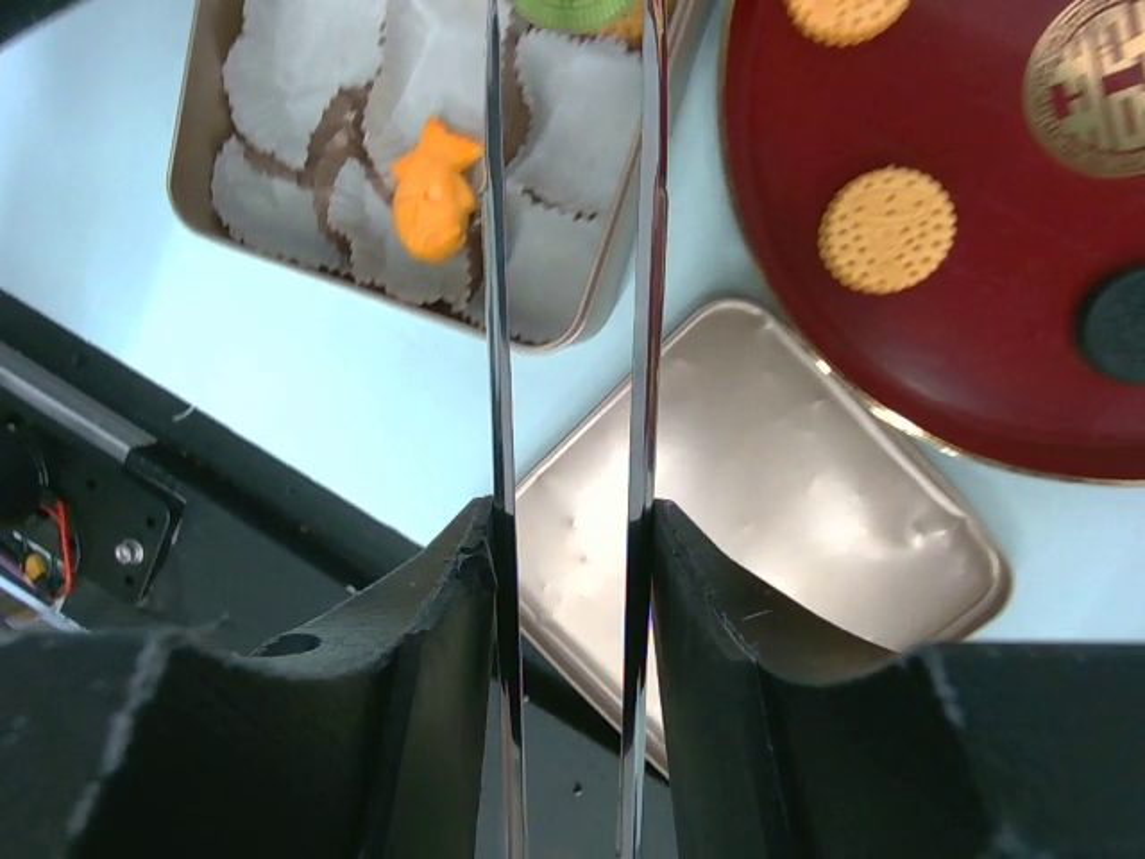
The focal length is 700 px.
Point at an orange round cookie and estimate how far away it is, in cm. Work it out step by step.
Position in the image: (888, 228)
Edge pixels: (844, 187), (931, 275)
Apparent span = √((931 - 844)² + (275 - 187)²) = 124 px
Actual span ≈ 4.8 cm
Distance from the camera = focal length · actual span / apparent span = 700 · 4.8 / 124 = 27.1 cm
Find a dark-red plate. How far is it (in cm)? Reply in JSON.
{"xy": [968, 353], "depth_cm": 28.3}
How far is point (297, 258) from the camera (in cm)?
30.6
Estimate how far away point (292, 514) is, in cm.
37.9
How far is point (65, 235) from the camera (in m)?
0.36
